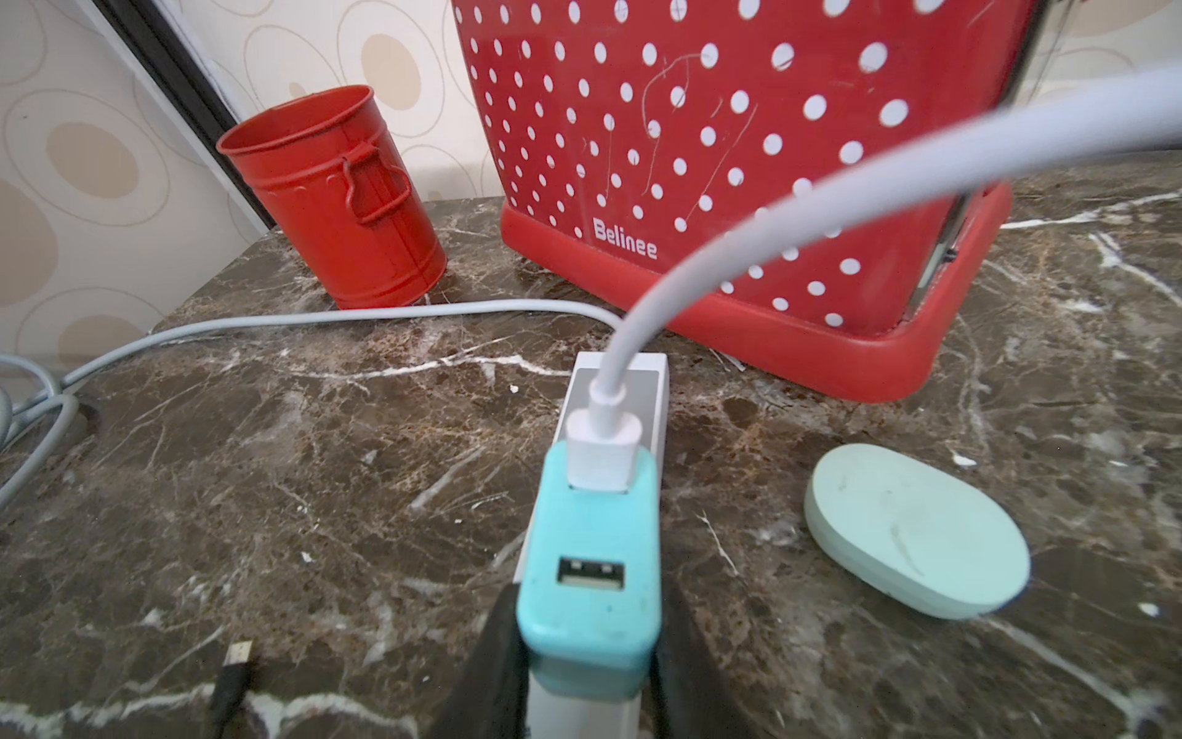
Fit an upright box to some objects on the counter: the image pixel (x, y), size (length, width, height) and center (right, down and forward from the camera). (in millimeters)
1. mint green oval case: [926, 538], [57, 41, 27], [105, 53, 143] mm

